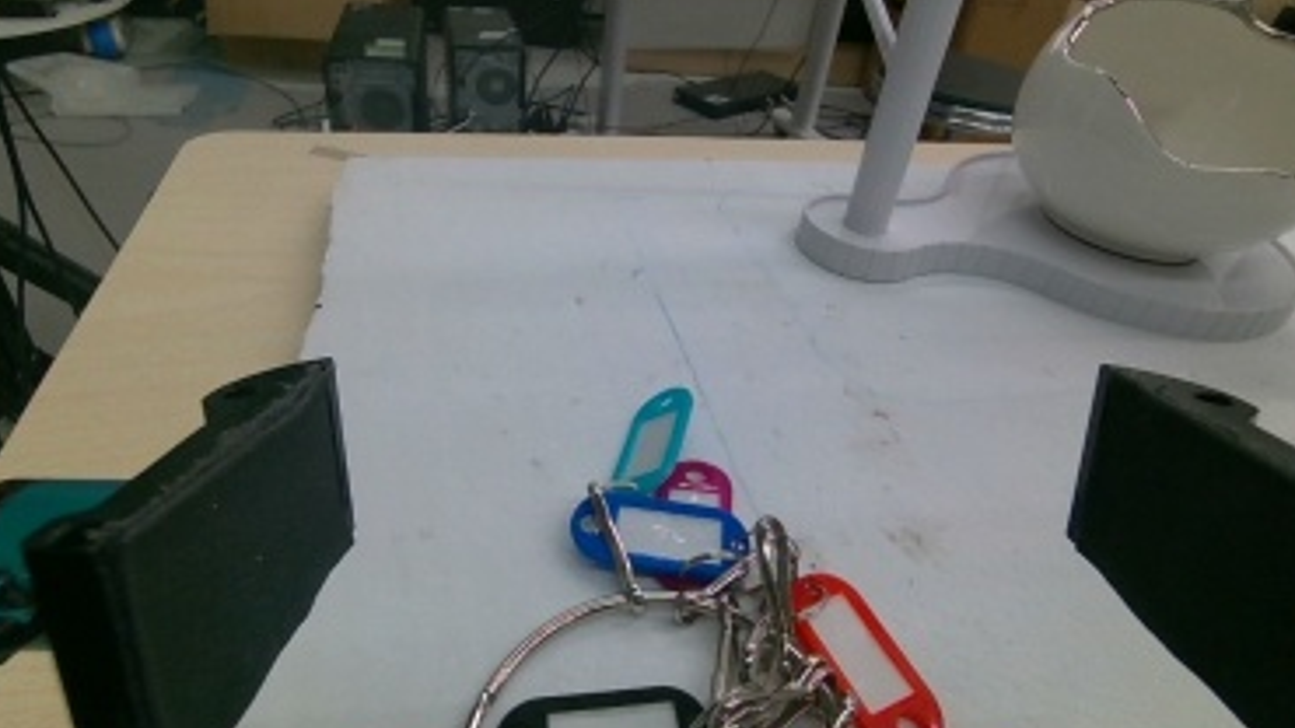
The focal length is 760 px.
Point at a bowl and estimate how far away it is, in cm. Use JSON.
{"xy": [1191, 124], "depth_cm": 39.0}
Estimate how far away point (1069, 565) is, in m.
0.221
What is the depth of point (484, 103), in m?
1.610
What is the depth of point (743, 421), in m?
0.257
